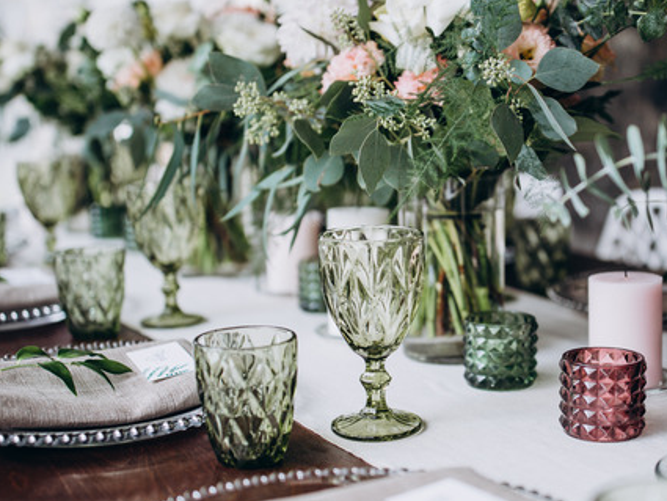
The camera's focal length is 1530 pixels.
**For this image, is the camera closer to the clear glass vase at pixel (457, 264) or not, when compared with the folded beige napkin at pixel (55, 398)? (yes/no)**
no

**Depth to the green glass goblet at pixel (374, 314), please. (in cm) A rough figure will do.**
~117 cm

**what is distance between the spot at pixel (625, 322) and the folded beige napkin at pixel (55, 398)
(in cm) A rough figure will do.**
~46 cm

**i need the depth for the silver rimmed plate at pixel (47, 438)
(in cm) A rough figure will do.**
~112 cm

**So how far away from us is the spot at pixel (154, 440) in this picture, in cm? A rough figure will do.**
~116 cm

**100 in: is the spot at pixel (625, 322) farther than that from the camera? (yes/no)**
no

